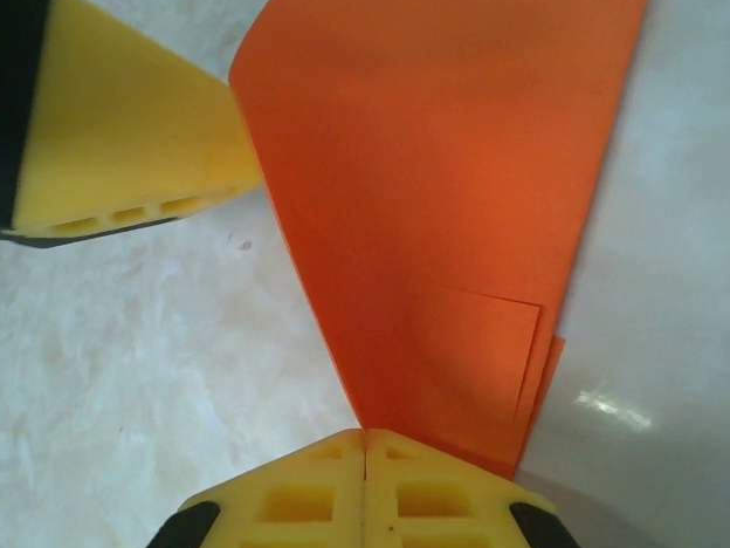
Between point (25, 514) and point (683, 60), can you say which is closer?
point (683, 60)

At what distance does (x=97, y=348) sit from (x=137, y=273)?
35 mm

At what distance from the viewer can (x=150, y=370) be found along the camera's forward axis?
0.16 m

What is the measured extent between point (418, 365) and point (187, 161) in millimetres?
70

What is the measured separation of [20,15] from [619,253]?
0.13m

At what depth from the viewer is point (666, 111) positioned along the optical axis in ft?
0.31

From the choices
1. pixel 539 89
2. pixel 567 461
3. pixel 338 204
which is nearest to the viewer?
pixel 567 461

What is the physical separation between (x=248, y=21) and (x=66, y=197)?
144 millimetres

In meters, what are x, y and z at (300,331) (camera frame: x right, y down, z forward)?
(-0.018, 0.016, 0.130)

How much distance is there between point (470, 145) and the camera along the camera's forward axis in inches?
4.38

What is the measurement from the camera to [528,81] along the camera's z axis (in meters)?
0.11

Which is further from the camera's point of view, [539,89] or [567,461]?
[539,89]

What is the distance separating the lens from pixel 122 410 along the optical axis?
167 mm

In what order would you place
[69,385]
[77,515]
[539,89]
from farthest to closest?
[69,385] → [77,515] → [539,89]

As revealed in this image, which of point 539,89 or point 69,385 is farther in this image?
point 69,385

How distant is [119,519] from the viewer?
0.15 meters

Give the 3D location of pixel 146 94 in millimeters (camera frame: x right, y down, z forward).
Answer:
(-48, -39, 101)

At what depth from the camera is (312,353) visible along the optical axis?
0.412 feet

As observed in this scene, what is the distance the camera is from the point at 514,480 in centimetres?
8.9

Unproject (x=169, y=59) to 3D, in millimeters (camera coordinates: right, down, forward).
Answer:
(-44, -49, 104)

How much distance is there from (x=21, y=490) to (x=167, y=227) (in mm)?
126

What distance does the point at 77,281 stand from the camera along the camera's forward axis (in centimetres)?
21.9

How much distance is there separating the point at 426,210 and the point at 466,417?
0.05 m
